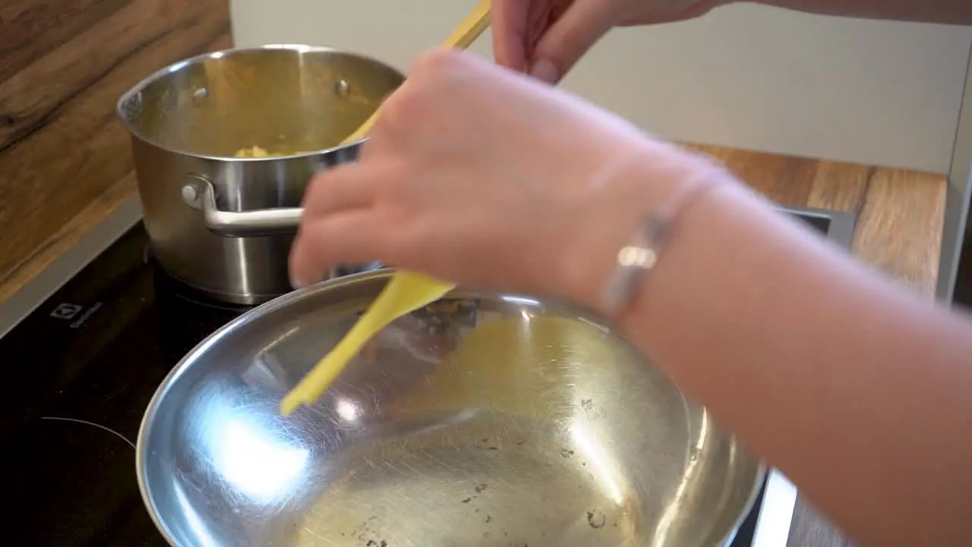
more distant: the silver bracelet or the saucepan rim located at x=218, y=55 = the saucepan rim
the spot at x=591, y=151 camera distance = 53.8 cm
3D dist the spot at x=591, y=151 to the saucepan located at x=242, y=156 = 50.8 cm
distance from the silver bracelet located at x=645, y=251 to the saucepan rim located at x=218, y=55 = 58.1 cm
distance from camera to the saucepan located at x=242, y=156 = 100.1 cm
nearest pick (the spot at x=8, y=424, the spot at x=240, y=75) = the spot at x=8, y=424
